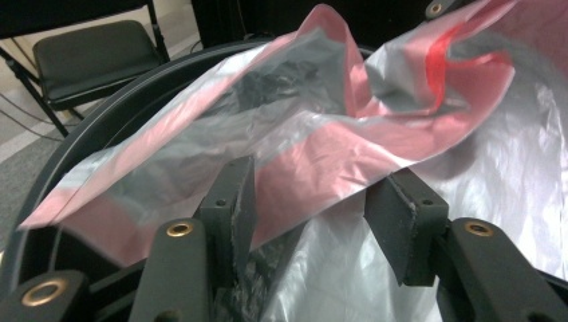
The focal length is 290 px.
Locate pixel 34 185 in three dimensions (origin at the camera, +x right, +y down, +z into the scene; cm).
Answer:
(-11.4, 1.1, 13.1)

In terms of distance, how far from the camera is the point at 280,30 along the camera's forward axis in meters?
1.47

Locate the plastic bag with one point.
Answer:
(315, 126)

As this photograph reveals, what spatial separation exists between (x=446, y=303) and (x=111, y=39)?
1333mm

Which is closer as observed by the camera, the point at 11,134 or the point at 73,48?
the point at 73,48

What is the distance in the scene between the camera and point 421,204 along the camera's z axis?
0.237 ft

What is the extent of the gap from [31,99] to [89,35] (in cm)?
44.5

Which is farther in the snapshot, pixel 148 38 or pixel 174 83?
pixel 148 38

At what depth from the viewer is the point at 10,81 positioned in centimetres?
116.9

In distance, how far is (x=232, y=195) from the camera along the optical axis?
77mm

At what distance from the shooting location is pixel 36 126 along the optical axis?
130.7cm

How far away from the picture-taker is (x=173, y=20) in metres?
1.74

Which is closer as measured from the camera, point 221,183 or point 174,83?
point 221,183

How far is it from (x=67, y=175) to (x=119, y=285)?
0.09 meters

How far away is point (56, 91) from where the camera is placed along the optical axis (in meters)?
0.93

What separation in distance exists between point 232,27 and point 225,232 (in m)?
1.58

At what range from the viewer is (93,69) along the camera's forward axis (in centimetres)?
99.2

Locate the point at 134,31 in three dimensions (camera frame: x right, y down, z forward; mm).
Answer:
(-586, -507, 1130)
